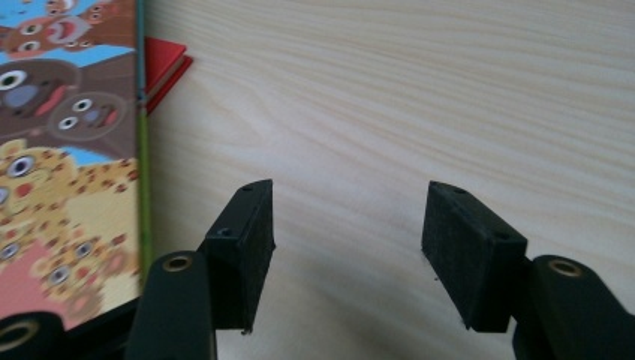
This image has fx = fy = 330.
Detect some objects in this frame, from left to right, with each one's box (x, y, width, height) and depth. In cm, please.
- colorful children's book: [0, 0, 141, 328]; 11.7 cm
- red book: [145, 38, 48, 76]; 17.5 cm

